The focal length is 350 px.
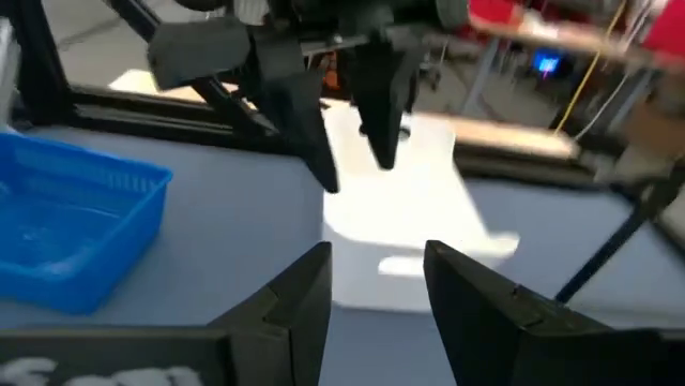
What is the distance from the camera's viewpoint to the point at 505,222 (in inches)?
14.98

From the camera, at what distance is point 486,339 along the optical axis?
6.9 cm

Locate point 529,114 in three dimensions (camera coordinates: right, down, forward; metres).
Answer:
(1.583, -0.688, 2.959)

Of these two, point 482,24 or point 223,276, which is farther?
point 482,24

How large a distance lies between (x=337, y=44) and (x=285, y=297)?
0.502ft

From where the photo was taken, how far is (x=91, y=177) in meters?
0.278

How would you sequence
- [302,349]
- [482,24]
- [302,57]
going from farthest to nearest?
1. [482,24]
2. [302,57]
3. [302,349]

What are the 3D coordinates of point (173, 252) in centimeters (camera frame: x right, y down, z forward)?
(-13.5, 4.6, 27.6)

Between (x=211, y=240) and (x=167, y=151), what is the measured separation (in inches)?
5.61

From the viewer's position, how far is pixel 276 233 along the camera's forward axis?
31.1 centimetres

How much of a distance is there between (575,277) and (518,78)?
12.283 feet

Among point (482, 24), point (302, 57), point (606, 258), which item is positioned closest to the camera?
point (302, 57)

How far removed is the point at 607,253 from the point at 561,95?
343.0 cm

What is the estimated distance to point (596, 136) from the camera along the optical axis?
8.505 feet

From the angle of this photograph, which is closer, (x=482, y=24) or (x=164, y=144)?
(x=164, y=144)

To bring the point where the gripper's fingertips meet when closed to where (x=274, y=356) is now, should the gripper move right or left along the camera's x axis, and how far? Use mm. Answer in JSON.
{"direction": "left", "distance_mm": 20}

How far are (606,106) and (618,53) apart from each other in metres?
0.866

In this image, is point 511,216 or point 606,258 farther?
point 511,216

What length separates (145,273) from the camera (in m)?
0.256

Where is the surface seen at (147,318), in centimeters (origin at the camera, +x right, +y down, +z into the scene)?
(-13.1, 8.2, 23.0)

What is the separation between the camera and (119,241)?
22.5cm

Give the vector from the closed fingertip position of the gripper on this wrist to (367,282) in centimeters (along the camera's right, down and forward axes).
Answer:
(0.5, 4.0, 12.4)

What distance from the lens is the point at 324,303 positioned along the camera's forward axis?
8.7 cm

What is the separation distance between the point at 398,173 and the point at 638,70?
303.9 cm

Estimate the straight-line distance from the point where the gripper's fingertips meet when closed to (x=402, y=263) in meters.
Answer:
0.117

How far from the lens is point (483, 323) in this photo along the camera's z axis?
0.070 metres

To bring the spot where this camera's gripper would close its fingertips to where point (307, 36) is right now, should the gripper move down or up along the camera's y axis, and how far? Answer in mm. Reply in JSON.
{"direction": "up", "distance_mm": 97}
